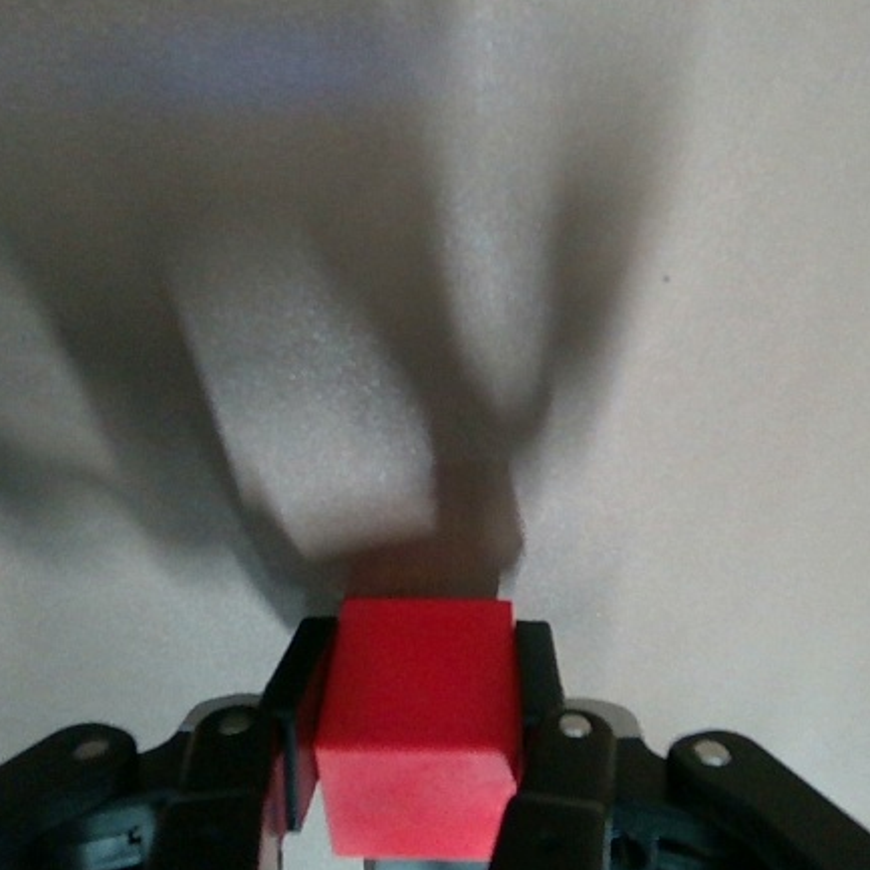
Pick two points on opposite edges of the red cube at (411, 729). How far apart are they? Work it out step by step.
True size ≈ 3.2 cm
Edge pixels: (318, 729), (519, 729)
Size in the image = 519 - 318 = 201 px
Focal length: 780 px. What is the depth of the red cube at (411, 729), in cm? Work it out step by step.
Depth = focal length * true size / size in the image = 780 * 3.2 / 201 = 12.4 cm
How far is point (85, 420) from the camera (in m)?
0.12
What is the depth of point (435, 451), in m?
0.14
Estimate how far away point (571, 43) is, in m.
0.10
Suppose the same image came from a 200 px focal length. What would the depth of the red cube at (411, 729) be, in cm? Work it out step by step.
Depth = focal length * true size / size in the image = 200 * 3.2 / 201 = 3.2 cm
